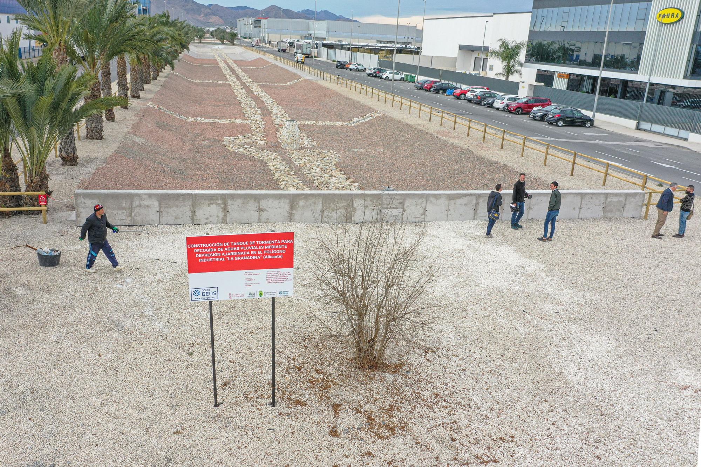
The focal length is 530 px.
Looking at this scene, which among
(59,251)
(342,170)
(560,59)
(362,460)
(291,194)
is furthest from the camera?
(560,59)

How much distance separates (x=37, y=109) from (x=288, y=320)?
28.5 feet

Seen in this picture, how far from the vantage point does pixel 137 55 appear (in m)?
25.5

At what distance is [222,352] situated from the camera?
832cm

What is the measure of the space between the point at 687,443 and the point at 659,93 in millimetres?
45218

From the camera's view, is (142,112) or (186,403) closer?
(186,403)

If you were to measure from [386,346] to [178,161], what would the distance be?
60.1 ft

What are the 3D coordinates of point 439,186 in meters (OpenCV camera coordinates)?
(3.64, -1.91, 21.86)

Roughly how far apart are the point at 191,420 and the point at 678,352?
7774 millimetres

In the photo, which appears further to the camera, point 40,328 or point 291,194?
point 291,194

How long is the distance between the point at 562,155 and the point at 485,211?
12264mm

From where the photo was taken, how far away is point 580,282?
11547 millimetres

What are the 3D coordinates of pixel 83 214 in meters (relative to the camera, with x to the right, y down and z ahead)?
(-6.62, -0.48, 13.22)

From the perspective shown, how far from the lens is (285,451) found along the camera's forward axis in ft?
21.0

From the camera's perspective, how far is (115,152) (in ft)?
67.6

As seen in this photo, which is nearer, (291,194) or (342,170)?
(291,194)

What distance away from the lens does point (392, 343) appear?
29.2ft

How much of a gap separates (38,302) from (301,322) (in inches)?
185

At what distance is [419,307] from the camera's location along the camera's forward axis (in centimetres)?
939

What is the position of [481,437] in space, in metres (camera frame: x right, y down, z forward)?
(1.68, 2.60, 6.81)

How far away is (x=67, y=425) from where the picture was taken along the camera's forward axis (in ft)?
21.7

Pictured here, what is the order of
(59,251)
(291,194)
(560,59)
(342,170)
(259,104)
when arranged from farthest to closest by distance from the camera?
1. (560,59)
2. (259,104)
3. (342,170)
4. (291,194)
5. (59,251)

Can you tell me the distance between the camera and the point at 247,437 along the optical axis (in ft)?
21.6
